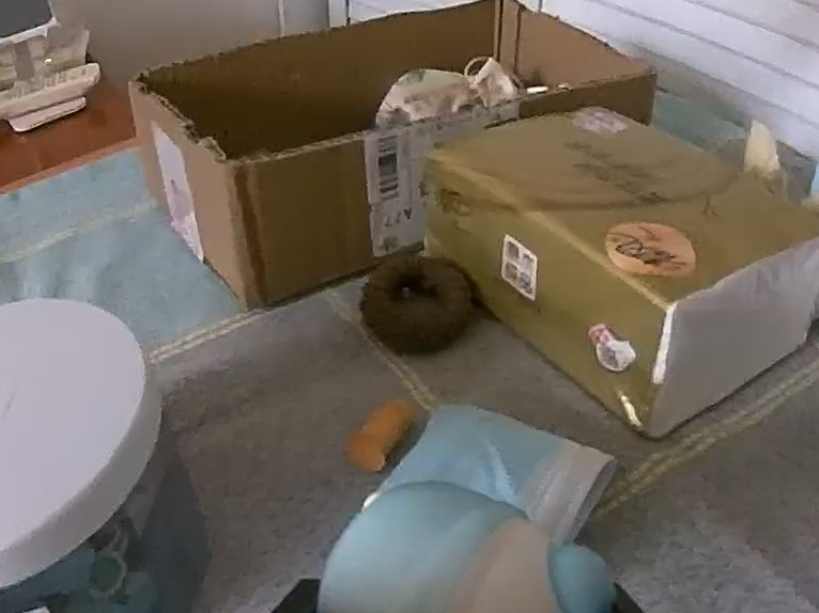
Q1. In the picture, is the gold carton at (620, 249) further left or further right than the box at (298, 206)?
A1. Right

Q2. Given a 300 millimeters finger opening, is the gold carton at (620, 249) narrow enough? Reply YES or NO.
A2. YES

